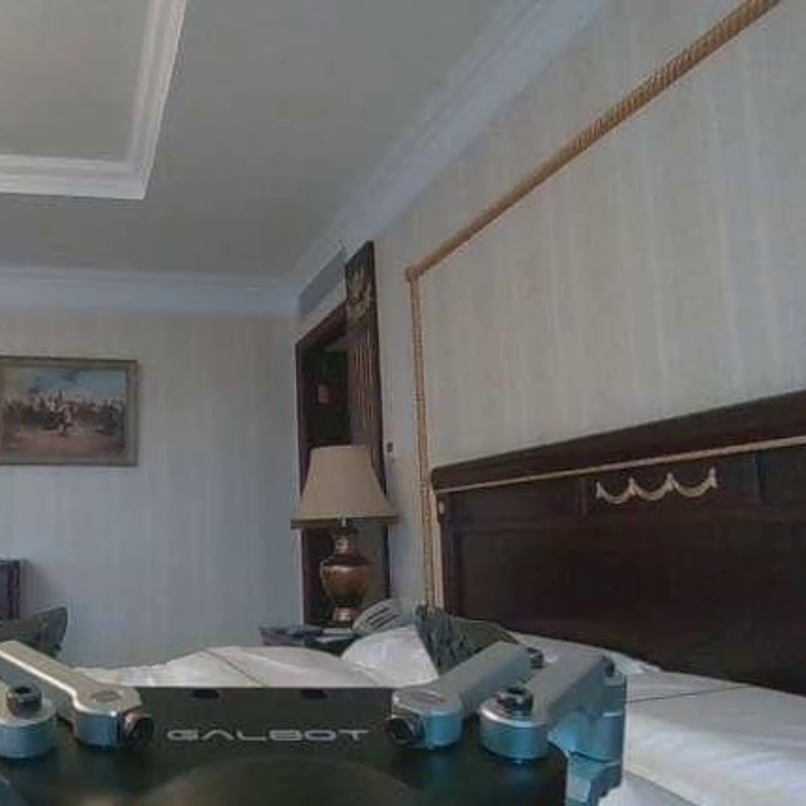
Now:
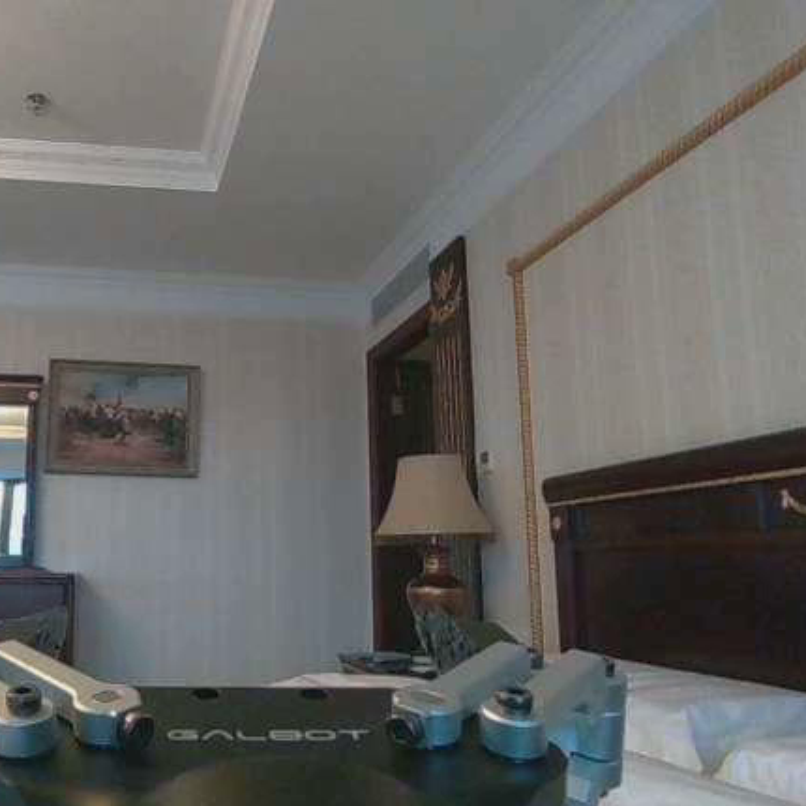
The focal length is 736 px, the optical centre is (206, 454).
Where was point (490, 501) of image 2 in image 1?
[394, 487]
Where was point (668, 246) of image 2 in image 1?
[526, 265]
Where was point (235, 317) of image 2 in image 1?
[170, 312]
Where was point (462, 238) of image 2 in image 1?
[371, 243]
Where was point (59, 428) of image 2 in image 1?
[2, 421]
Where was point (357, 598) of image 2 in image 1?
[288, 575]
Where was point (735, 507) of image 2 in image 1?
[569, 495]
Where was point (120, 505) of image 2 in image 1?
[64, 493]
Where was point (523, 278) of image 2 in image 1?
[419, 283]
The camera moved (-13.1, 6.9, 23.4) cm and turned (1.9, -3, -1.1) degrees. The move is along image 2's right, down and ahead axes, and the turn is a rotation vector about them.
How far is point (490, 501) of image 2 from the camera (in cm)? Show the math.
Match in image 1: (394, 487)
Lens distortion: small
Without the rotation = (394, 487) rotated by (-1.9, 3, 1.1) degrees = (435, 516)
Disparity in x = 435 - 490 = -55 px
Pixels from centre = 435 - 206 = 229 px
Depth = (focal length * move right - pixels from centre * move ahead) / disparity = (736 * (-13.1) - 229 * 23.4) / (-55) = (-9641.6 - 5358.6) / (-55) = -15000.2 / (-55) = 272.7 cm
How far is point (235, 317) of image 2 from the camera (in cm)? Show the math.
Match in image 1: (170, 312)
Lens distortion: small
Without the rotation = (170, 312) rotated by (-1.9, 3, 1.1) degrees = (211, 337)
Disparity in x = 211 - 235 = -24 px
Pixels from centre = 211 - 206 = 5 px
Depth = (focal length * move right - pixels from centre * move ahead) / disparity = (736 * (-13.1) - 5 * 23.4) / (-24) = (-9641.6 - 117) / (-24) = -9758.6 / (-24) = 406.6 cm
